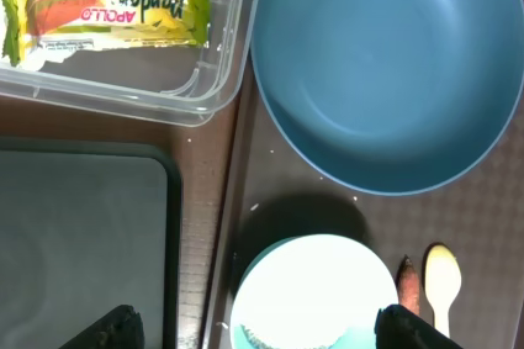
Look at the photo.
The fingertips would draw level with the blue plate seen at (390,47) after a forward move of 26 cm.
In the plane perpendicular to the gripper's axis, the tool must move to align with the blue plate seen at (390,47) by 10 cm right and 3 cm up.
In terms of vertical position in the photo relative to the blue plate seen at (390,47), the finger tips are further down.
